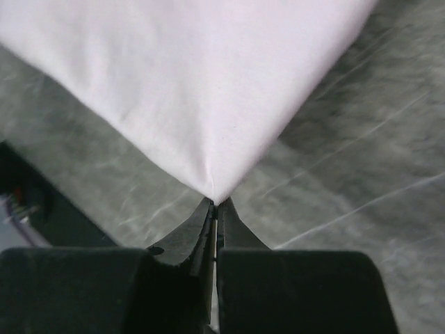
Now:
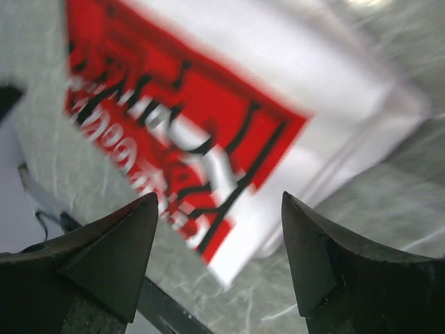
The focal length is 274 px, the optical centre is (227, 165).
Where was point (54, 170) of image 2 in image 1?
out of view
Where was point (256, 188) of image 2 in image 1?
moved
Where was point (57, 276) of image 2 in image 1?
on the gripper
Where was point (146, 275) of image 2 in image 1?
[82, 209]
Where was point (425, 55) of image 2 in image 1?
out of view
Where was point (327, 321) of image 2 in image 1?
on the gripper
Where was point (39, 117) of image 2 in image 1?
out of view
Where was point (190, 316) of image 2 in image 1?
hidden
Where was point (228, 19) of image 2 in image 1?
out of view
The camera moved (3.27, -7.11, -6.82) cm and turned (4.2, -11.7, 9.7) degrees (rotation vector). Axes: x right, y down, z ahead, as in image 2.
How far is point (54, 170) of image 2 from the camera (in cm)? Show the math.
Match in image 1: out of view, so can't triangulate
Depth by eye ≈ 51.8 cm
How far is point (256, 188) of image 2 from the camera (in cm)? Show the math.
Match in image 1: it moved, so can't triangulate
Depth by eye ≈ 19.7 cm
